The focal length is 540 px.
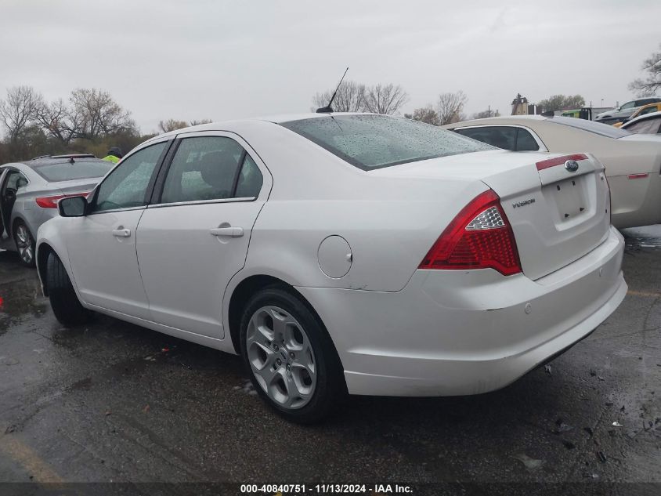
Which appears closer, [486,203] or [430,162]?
[486,203]

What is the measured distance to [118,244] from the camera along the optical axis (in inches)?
150

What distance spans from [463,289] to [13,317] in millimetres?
4935

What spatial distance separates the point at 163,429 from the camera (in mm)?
2951

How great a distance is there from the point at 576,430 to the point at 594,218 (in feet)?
3.56

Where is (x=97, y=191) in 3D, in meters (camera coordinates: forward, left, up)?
(4.22, 1.83, 0.44)

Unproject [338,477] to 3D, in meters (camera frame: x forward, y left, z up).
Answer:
(2.43, -0.04, -1.04)

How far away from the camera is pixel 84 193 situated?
7.11 m

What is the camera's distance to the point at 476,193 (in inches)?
87.8

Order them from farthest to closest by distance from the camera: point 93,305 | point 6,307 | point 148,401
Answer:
point 6,307 → point 93,305 → point 148,401

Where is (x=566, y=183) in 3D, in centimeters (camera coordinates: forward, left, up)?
(263, -116, 32)

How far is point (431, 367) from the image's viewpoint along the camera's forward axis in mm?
2301

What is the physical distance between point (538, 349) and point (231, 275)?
161cm

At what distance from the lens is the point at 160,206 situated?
11.6ft

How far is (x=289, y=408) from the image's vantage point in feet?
9.34

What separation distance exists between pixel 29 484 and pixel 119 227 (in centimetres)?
179

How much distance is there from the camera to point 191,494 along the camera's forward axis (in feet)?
7.78

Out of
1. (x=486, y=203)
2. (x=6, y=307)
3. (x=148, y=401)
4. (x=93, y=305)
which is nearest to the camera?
(x=486, y=203)

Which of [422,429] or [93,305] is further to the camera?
[93,305]

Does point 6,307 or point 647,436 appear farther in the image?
point 6,307

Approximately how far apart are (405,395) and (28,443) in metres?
2.08

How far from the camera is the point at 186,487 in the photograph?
243 centimetres

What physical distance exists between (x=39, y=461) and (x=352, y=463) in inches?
62.7
